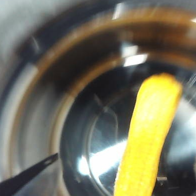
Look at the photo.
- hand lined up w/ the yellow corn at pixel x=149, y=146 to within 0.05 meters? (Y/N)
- Y
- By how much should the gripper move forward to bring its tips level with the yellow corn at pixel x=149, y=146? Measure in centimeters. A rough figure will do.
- The yellow corn at pixel x=149, y=146 is 4 centimeters ahead.
